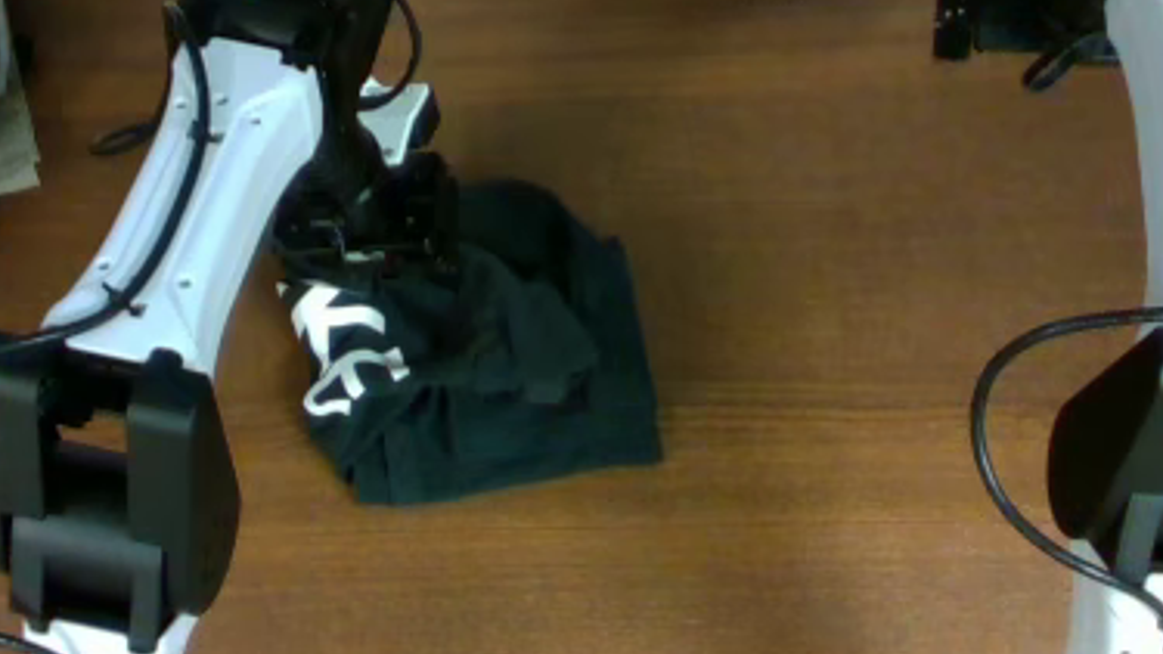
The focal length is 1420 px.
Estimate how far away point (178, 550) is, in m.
0.565
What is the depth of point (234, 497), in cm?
61.3
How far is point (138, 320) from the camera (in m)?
0.558
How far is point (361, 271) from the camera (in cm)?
82.8
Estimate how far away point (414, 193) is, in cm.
81.5
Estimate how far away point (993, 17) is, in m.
0.799
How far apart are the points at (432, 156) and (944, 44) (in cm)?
30.6
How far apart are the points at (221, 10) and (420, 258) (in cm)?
21.0
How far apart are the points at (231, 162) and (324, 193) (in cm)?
17.0
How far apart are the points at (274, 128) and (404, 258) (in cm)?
19.8
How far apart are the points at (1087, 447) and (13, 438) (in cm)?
44.4
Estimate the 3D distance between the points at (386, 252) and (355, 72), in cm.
13.5
